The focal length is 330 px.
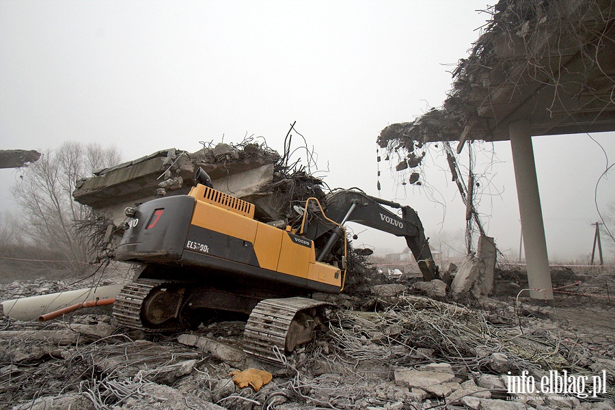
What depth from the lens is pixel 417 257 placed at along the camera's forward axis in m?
6.36

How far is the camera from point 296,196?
5352 millimetres

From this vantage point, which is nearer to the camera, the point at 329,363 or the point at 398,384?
the point at 398,384

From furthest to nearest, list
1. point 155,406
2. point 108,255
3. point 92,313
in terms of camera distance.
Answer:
point 108,255 → point 92,313 → point 155,406

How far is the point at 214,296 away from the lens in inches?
147

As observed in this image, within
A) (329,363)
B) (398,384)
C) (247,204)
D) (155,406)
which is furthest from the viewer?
(247,204)

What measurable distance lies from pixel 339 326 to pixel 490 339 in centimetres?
158

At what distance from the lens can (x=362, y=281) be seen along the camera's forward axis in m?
6.46

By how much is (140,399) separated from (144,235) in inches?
58.6

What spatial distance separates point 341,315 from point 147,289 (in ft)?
7.36

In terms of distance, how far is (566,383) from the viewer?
96.5 inches

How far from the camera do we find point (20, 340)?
3295mm

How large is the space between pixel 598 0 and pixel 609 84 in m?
2.45

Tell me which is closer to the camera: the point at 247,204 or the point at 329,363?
the point at 329,363

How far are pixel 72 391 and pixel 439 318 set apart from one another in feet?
11.3

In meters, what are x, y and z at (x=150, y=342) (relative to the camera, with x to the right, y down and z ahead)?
(-1.62, 1.42, 3.37)

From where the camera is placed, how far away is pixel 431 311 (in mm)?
4250

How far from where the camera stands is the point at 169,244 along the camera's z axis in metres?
2.82

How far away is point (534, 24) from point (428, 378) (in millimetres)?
5256

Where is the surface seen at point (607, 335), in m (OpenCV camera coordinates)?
(3.73, 1.62, 4.07)

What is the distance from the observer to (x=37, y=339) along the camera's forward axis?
3.36m

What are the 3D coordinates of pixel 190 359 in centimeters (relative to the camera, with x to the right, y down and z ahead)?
(-106, 139, 295)

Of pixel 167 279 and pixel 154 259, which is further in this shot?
pixel 167 279
